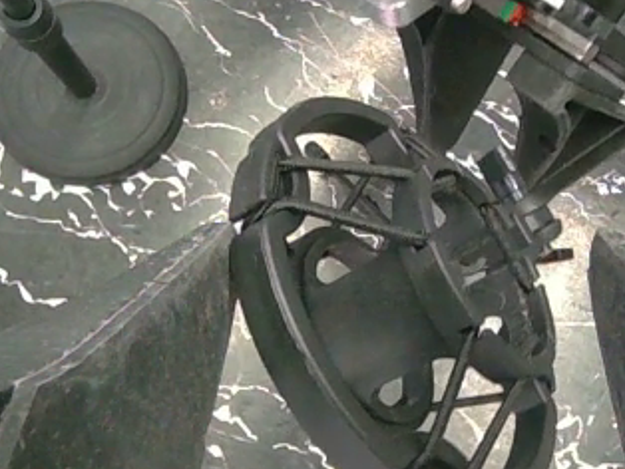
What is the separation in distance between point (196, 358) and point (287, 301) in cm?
2.1

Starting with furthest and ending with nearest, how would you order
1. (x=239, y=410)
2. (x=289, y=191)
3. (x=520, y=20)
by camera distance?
(x=239, y=410) > (x=520, y=20) > (x=289, y=191)

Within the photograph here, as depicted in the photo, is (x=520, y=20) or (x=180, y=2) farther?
(x=180, y=2)

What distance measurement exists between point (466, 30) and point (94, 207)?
0.899 ft

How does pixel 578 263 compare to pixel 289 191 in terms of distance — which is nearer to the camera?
pixel 289 191

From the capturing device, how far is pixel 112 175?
48.3 centimetres

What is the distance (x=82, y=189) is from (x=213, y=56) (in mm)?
114

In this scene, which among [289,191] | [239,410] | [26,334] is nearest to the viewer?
[26,334]

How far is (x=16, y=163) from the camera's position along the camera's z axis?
0.49 metres

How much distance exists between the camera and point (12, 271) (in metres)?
0.49

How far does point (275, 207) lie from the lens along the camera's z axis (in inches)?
5.90

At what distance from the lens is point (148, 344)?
10.5cm

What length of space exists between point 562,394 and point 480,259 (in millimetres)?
337

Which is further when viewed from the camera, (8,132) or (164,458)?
(8,132)

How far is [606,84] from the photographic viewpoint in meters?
0.25

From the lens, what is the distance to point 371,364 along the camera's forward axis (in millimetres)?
148

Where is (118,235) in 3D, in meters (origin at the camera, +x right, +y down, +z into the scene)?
(-0.114, -0.001, 0.490)

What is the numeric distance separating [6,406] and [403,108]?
44.8 cm

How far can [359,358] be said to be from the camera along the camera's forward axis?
148mm

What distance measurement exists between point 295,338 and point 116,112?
0.37m

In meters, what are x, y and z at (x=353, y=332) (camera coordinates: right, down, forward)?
(0.008, 0.018, 0.149)

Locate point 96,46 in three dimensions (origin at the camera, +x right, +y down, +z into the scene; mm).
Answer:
(-130, -115, 485)

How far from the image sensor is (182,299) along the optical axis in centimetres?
11.9
